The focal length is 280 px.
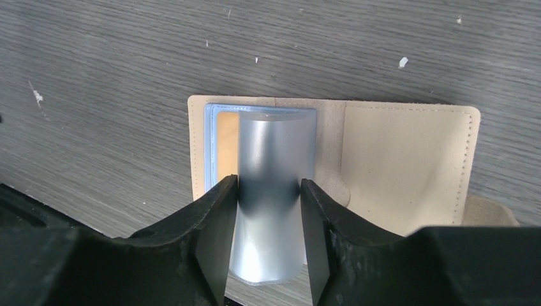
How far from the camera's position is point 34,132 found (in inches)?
9.40

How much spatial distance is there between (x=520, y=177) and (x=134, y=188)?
244mm

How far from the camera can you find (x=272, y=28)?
158mm

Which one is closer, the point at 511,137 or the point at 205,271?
the point at 205,271

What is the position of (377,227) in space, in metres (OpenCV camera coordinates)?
(0.031, 0.022, 0.081)

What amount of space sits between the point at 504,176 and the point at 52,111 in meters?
0.32

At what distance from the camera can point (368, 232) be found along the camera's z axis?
0.08m

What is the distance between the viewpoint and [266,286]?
0.643 feet

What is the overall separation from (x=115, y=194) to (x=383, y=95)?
21.1cm

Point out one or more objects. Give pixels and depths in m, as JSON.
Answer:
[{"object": "orange-tan card", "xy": [227, 146], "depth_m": 0.167}, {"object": "light blue pocket", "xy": [210, 146], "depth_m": 0.176}, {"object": "silver-grey card", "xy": [274, 172], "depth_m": 0.137}]

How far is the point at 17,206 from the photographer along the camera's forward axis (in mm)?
260

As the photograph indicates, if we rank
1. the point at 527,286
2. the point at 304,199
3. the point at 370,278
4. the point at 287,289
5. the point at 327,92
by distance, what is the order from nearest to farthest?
the point at 527,286 < the point at 370,278 < the point at 304,199 < the point at 327,92 < the point at 287,289

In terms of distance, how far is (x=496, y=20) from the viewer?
12.6 centimetres

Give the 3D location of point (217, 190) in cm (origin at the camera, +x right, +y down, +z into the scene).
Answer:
(-2.4, 1.6, 12.1)

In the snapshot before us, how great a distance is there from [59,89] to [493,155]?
0.977 ft

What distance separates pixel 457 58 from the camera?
133mm

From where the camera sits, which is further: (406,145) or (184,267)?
(406,145)

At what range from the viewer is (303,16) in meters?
0.15
